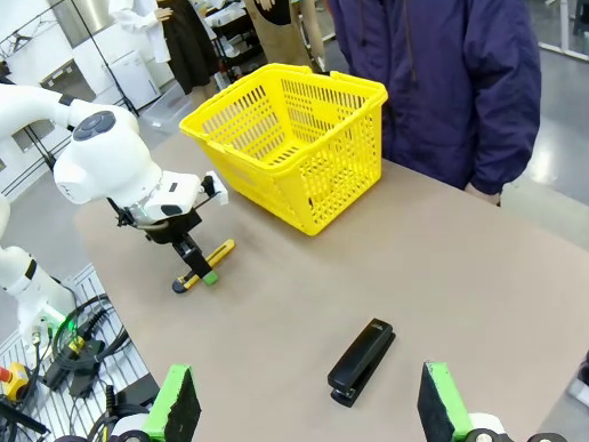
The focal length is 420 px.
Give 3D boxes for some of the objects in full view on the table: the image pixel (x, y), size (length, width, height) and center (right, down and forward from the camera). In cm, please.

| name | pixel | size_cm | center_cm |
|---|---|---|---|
| black stapler | [356, 366] | [11.4, 3.6, 4.3] | [8.8, 18.4, 50.8] |

